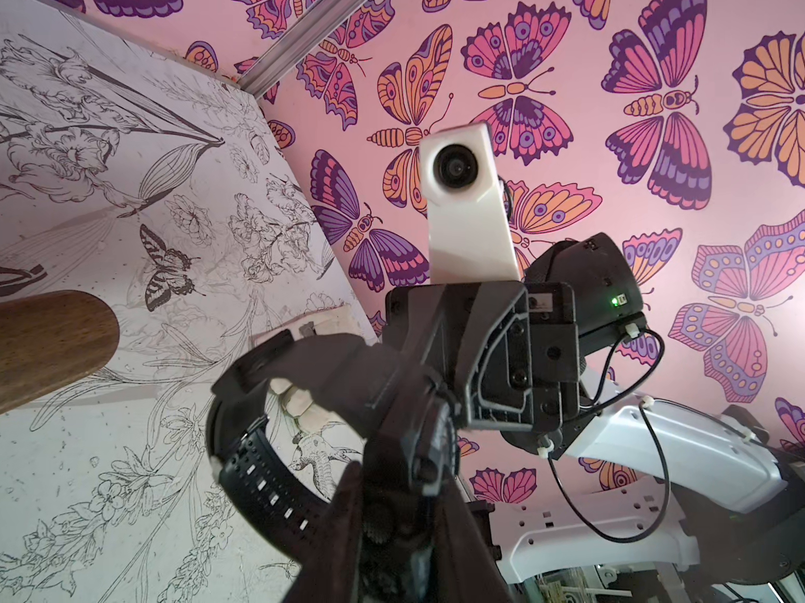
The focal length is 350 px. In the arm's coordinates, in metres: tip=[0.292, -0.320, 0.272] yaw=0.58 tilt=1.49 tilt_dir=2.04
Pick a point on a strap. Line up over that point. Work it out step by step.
Strap: at (263, 466)
Spot straight below the gripper: (255, 538)
Gap right in the picture: about -0.007 m (measured in the arm's xy plane; from this camera angle, the point appears right of the landing spot)
Gap up in the picture: about 0.018 m
Picture right, in the arm's axes = (cos(yaw), sin(yaw)) = (cos(0.58), sin(0.58)) = (0.836, 0.548)
Picture up, in the arm's axes = (-sin(yaw), cos(yaw)) = (-0.548, 0.836)
Move = gap right * picture right + gap up * picture up = -0.007 * (0.836, 0.548) + 0.018 * (-0.548, 0.836) = (-0.016, 0.011) m
Goal = tip + move = (0.292, -0.320) + (-0.016, 0.011) = (0.276, -0.309) m
Distance to move = sqrt((-0.016)^2 + 0.011^2) = 0.019 m
Already lined up (within 0.02 m)? 0.019 < 0.02, so yes
